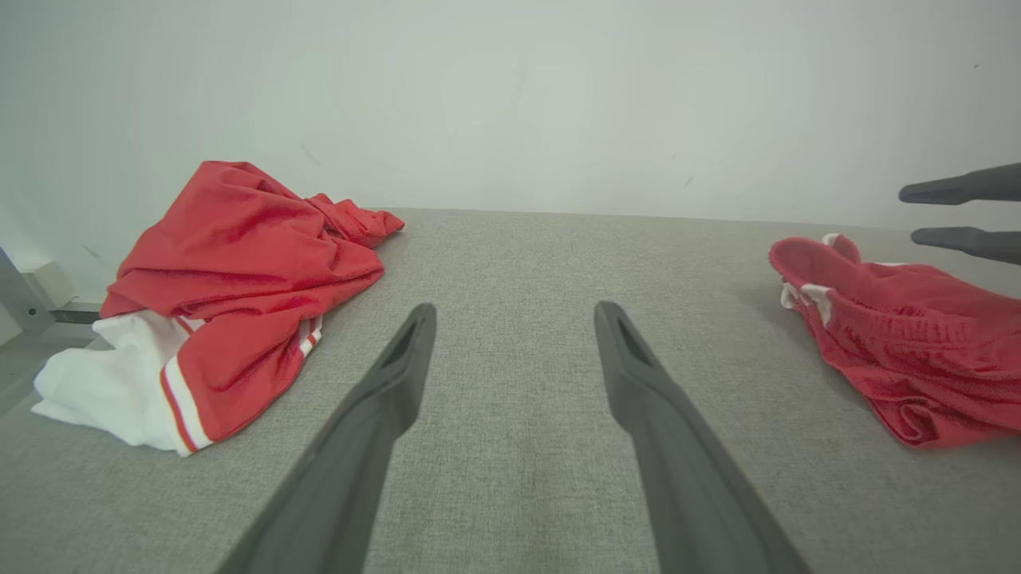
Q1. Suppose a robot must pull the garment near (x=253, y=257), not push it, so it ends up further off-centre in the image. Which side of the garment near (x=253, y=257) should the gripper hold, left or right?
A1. left

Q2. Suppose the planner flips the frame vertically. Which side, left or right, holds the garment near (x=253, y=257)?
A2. left

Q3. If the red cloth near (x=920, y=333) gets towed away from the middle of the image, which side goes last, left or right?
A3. left

